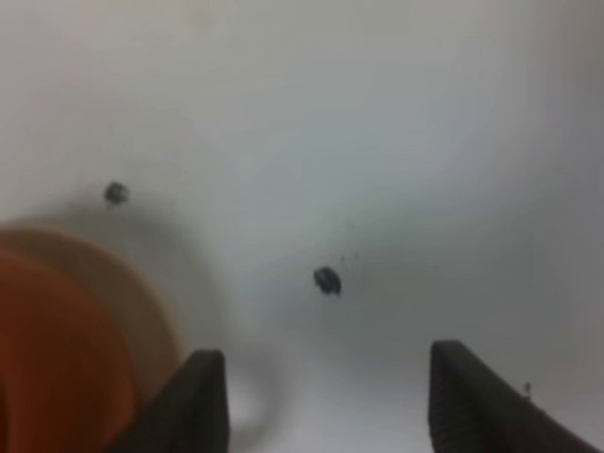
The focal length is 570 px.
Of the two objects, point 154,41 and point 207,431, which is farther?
point 154,41

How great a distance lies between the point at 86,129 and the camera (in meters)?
0.196

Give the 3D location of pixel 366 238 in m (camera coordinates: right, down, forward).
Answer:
(0.022, 0.003, 0.188)

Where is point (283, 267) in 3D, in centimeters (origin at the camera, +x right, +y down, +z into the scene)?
(-0.6, 1.3, 18.7)

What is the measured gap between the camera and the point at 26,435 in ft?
0.388

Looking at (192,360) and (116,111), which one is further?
(116,111)

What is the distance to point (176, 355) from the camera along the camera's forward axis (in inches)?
6.86

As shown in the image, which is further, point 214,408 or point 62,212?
point 62,212

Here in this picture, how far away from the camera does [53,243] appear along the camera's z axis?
0.185 meters

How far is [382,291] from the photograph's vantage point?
184 millimetres

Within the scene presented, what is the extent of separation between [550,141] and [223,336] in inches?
4.98

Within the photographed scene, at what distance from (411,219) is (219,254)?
0.065m

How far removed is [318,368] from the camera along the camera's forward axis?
0.592ft

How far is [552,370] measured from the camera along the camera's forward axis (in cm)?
17.9

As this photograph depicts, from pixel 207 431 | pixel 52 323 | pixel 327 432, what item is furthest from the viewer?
pixel 327 432

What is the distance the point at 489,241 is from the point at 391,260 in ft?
0.107

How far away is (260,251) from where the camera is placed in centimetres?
18.8

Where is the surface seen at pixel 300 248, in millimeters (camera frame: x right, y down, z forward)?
(0, 6, 188)

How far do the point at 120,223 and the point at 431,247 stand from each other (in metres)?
0.103

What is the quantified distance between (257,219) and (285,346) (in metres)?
0.043

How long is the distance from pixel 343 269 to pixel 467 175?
0.053 meters

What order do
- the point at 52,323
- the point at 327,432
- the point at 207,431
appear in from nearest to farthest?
the point at 207,431, the point at 52,323, the point at 327,432

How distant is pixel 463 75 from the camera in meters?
0.198
